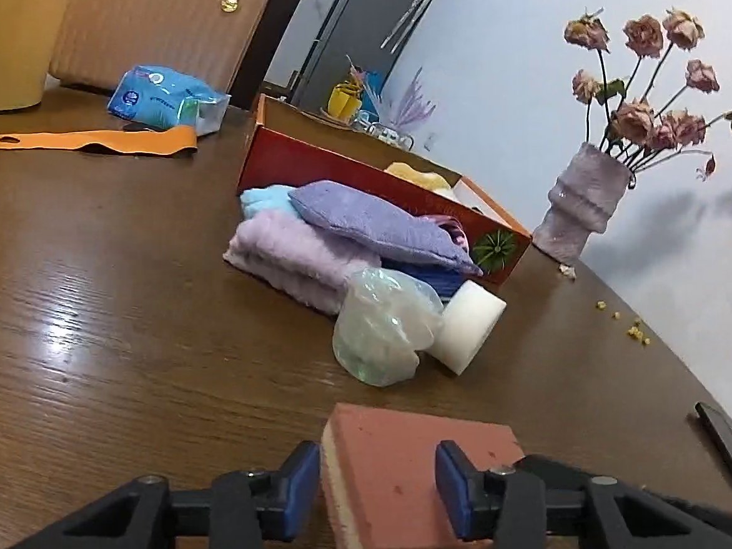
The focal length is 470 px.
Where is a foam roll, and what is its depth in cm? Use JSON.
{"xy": [470, 323], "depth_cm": 29.0}
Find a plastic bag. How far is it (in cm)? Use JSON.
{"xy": [383, 326], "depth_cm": 25.1}
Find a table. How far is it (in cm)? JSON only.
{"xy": [70, 326], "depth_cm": 19.2}
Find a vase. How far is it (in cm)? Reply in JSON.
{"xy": [583, 208], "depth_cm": 79.8}
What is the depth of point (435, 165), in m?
0.646
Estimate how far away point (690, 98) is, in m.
0.800
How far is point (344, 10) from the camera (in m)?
2.515
